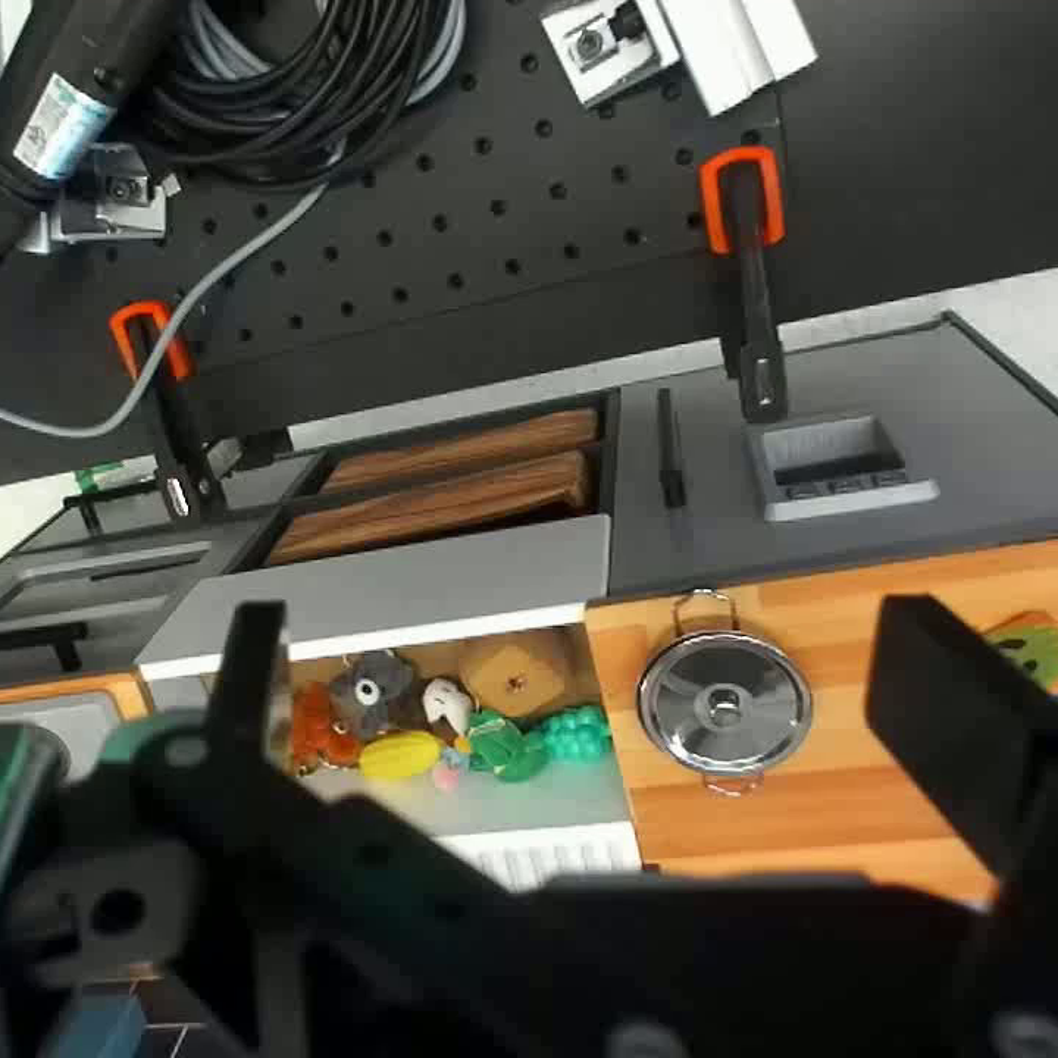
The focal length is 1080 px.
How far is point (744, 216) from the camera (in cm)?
44.1
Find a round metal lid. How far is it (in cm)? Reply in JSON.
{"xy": [722, 685], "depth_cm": 66.3}
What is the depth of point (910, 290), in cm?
46.9
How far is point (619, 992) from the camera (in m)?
0.072
